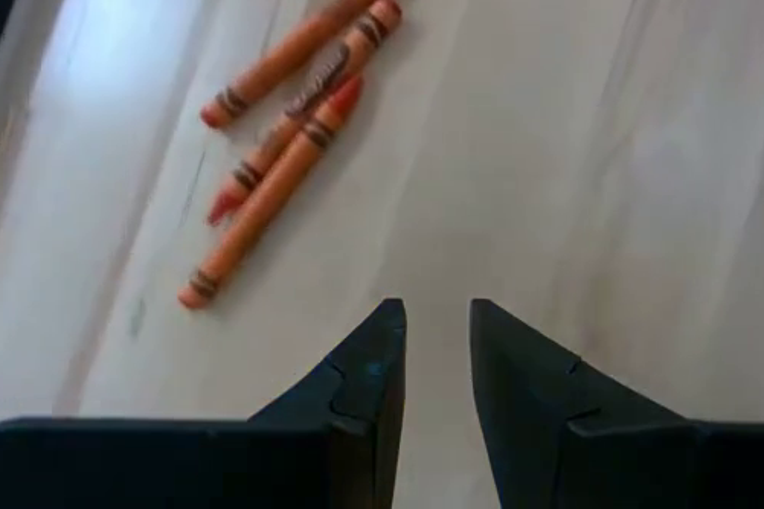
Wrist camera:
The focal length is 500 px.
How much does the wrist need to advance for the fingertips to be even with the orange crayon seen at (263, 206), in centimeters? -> Around 5.2 cm
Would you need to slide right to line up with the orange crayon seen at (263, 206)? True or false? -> False
